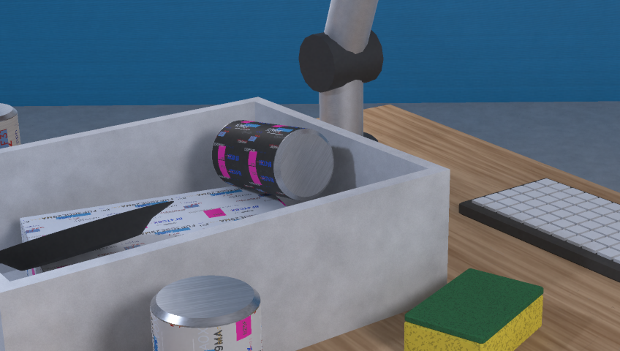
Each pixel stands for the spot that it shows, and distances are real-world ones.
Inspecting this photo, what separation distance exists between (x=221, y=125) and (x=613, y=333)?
0.450 meters

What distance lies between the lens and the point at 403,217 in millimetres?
932

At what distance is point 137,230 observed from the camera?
87.6 centimetres

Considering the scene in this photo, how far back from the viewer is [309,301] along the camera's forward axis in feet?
2.936

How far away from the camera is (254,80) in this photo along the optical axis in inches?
167.86

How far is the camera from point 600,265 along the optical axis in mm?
1023

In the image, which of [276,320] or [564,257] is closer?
[276,320]

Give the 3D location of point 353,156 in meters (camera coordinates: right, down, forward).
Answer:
(0.041, -0.018, 1.039)

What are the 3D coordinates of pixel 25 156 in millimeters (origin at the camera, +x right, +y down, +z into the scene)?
(-264, -18, 1028)

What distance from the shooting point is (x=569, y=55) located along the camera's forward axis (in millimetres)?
4194

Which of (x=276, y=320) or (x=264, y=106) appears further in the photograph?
(x=264, y=106)

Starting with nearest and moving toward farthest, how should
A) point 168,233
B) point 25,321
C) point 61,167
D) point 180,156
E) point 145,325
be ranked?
point 25,321 < point 145,325 < point 168,233 < point 61,167 < point 180,156

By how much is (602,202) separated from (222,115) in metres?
0.404

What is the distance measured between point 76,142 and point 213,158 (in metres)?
0.131

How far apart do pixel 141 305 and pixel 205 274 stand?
5.4cm

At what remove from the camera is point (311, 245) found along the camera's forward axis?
0.880 m

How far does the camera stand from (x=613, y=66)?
4.204 m
